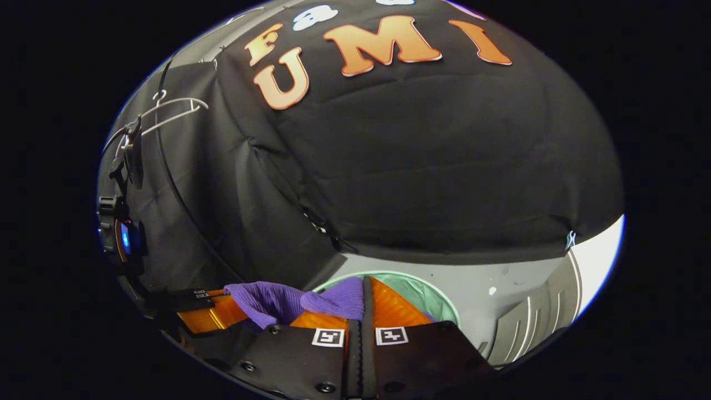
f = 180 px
Question: For this image, determine the depth of the spot at pixel <452, 211>. Roughly is fine. Answer in a sentence.
Answer: It's roughly 74 centimetres from the lens.

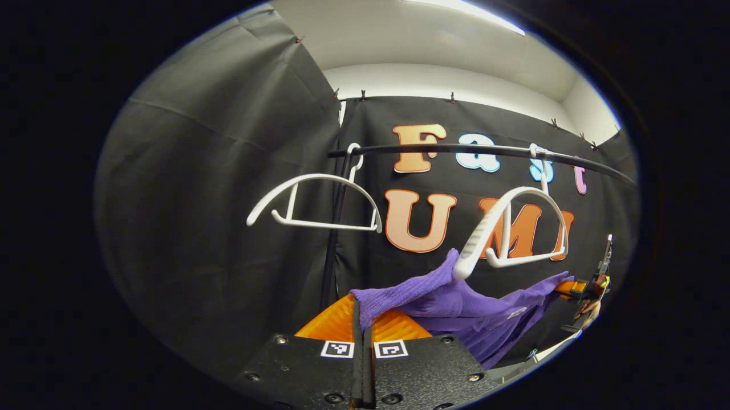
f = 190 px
Question: For this image, determine the depth of the purple garment seen at <457, 302>. Roughly is fine. Answer in a sentence.
Answer: It's roughly 11 centimetres from the lens.

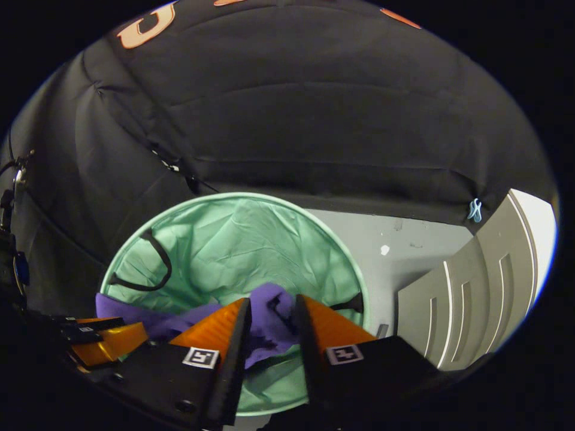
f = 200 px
Question: For this image, determine the depth of the grey floor seen at <405, 251>. Roughly is fine. Answer in a sentence.
Answer: It's roughly 88 centimetres from the lens.

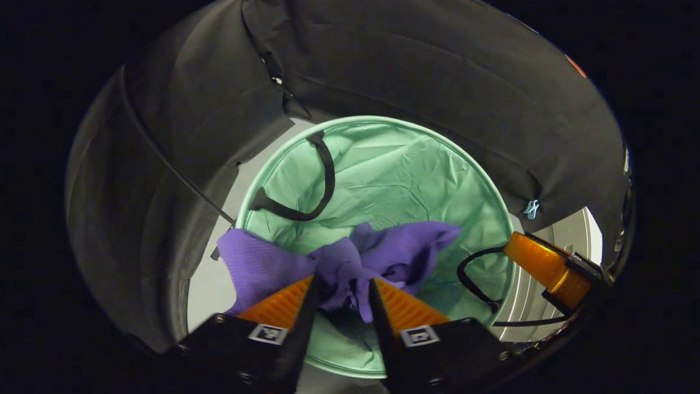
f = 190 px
Question: For this image, determine the depth of the spot at pixel <498, 173>. Roughly is fine. Answer in a sentence.
Answer: It's roughly 59 centimetres from the lens.

